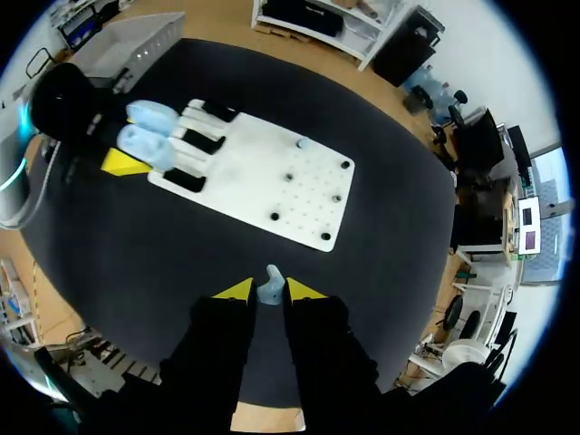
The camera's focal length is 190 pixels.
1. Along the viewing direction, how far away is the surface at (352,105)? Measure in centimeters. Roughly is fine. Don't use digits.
Thirty-three centimetres.
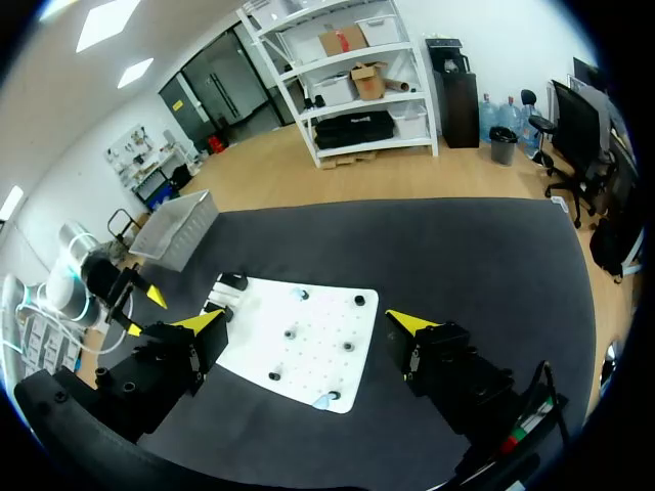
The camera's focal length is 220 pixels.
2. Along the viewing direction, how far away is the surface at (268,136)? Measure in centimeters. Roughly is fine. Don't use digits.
Three hundred fifty-four centimetres.
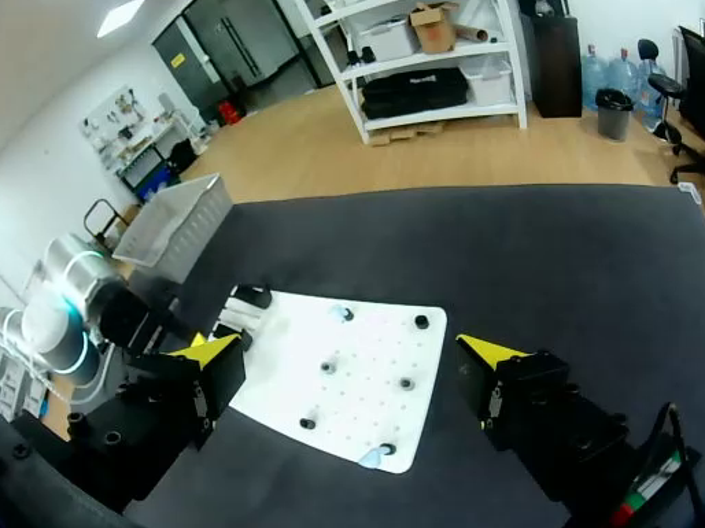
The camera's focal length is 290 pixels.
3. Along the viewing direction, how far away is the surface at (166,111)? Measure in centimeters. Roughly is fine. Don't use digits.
Three hundred fifty centimetres.
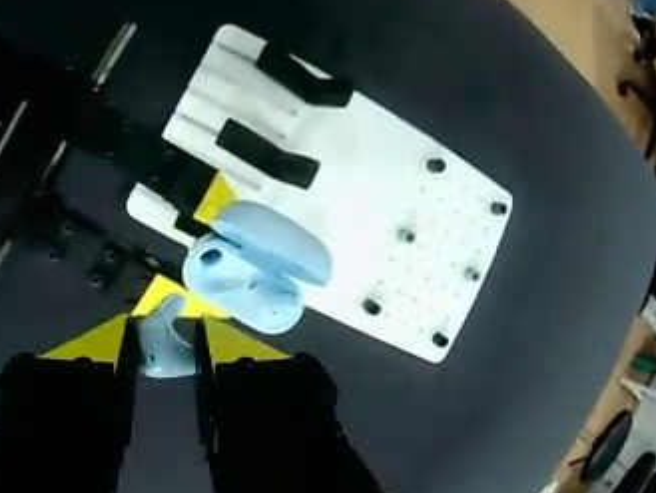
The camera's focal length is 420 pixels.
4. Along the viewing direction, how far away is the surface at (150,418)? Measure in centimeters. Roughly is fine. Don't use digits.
Thirty centimetres.
